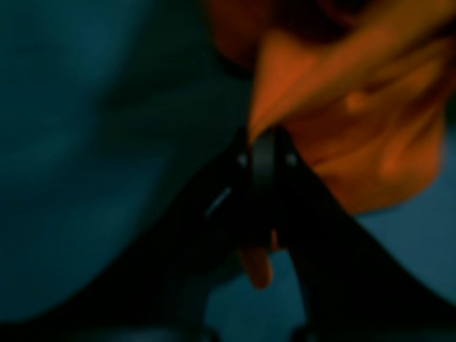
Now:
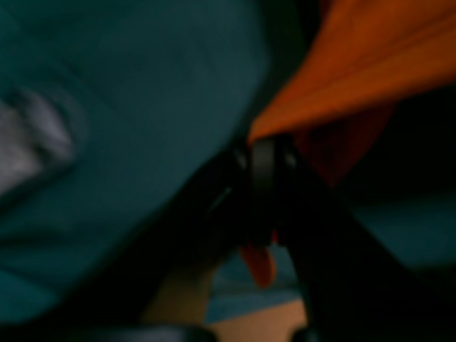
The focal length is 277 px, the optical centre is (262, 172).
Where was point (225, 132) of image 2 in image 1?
[91, 273]
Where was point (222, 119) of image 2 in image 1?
[85, 260]
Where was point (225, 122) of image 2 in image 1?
[89, 262]
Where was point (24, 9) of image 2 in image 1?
out of view
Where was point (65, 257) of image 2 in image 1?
out of view
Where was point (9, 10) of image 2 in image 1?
out of view
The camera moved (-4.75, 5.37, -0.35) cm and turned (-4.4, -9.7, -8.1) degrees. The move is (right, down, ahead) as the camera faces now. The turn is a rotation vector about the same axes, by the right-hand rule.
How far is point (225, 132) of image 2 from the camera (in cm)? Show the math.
Match in image 1: (91, 273)
Lens distortion: small
Corrected for the turn = (91, 273) rotated by (4.4, 9.7, 8.1) degrees = (143, 223)
Disparity in y = 223 - 132 = 91 px
Pixels from centre = 223 - 172 = 51 px
Depth = (focal length * move down - pixels from centre * move ahead) / disparity = (277 * 5.37 - 51 * (-0.35)) / 91 = (1487.49 - (-17.85)) / 91 = 1505.34 / 91 = 16.5 cm
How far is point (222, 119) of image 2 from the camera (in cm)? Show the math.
Match in image 1: (85, 260)
Lens distortion: small
Corrected for the turn = (85, 260) rotated by (4.4, 9.7, 8.1) degrees = (140, 211)
Disparity in y = 211 - 119 = 92 px
Pixels from centre = 211 - 172 = 39 px
Depth = (focal length * move down - pixels from centre * move ahead) / disparity = (277 * 5.37 - 39 * (-0.35)) / 92 = (1487.49 - (-13.65)) / 92 = 1501.14 / 92 = 16.3 cm
